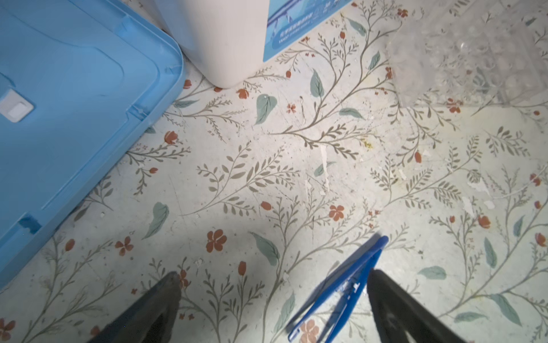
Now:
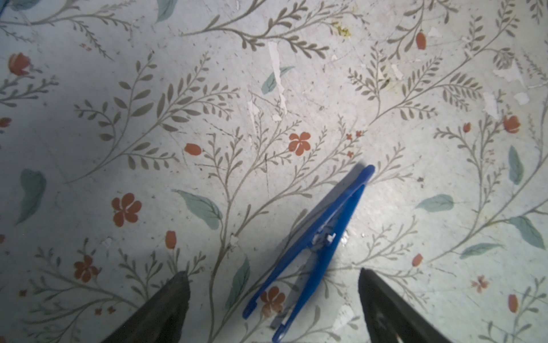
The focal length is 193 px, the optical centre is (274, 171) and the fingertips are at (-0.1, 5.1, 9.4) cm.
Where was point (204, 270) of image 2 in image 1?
[262, 297]
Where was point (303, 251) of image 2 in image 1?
[335, 294]
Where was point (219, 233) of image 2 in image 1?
[276, 269]
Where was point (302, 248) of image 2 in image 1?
[334, 291]
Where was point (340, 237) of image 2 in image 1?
[363, 287]
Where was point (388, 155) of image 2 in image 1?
[397, 230]
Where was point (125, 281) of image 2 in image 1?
[205, 295]
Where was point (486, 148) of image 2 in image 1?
[467, 236]
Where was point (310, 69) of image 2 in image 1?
[346, 165]
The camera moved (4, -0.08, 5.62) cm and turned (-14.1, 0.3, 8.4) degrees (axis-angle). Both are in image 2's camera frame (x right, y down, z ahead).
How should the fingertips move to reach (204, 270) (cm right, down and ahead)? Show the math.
Match in image 1: (262, 297)
Lens distortion: small
With the camera's turn undone = (262, 297) rotated by (14.1, -0.3, -8.4) degrees = (276, 238)
Shift in x = 276 - 204 = 72 px
Pixels from centre = 276 - 274 = 2 px
Depth = (focal length * move right - pixels from centre * move ahead) / shift = (193 * 4 - 2 * 5.62) / 72 = (772 - 11.24) / 72 = 760.76 / 72 = 10.6 cm
Right of the camera: about -3.9 cm
Down from the camera: about 5.1 cm
Offset = (right, down, depth) - fingertips = (-3.9, 5.1, 10.6) - (-0.1, 5.1, 9.4) = (-3.8, 0.0, 1.2) cm
Between the fingers? maybe
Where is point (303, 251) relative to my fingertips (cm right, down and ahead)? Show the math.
Match in image 1: (335, 294)
Lens distortion: small
With the camera's turn undone = (335, 294) rotated by (14.1, -0.3, -8.4) degrees = (340, 227)
Shift in x = 340 - 303 = 37 px
Pixels from centre = 340 - 274 = 66 px
Depth = (focal length * move right - pixels from centre * move ahead) / shift = (193 * 4 - 66 * 5.62) / 37 = (772 - 370.92) / 37 = 401.08 / 37 = 10.8 cm
Right of the camera: about 1.6 cm
Down from the camera: about 4.2 cm
Offset = (right, down, depth) - fingertips = (1.6, 4.2, 10.8) - (-0.1, 5.1, 9.4) = (1.7, -0.9, 1.4) cm
Between the fingers? no
